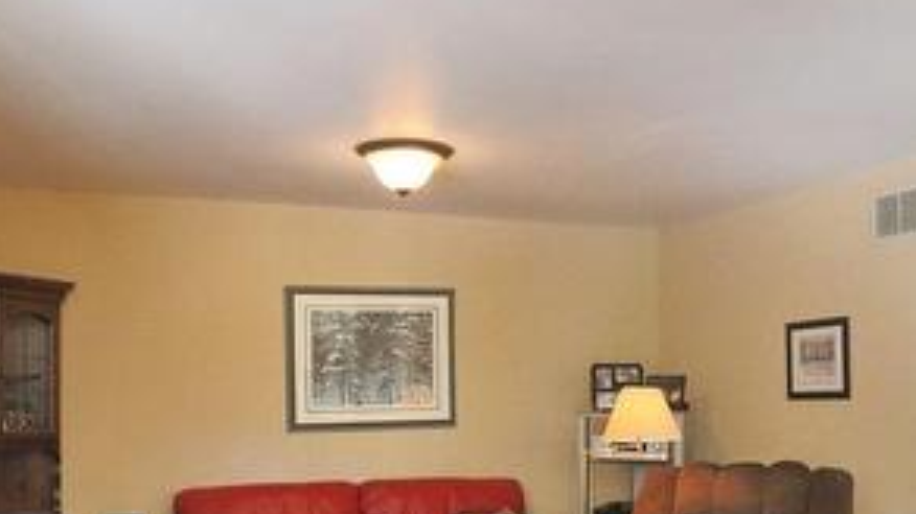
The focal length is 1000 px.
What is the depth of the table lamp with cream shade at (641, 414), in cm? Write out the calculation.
Opposite edges: (602, 430), (681, 430)
Actual span ≈ 37.8 cm
Span in the image = 681 − 602 = 79 px
Distance from the camera = focal length × actual span ÷ span in the image = 1000 × 37.8 ÷ 79 = 478.5 cm
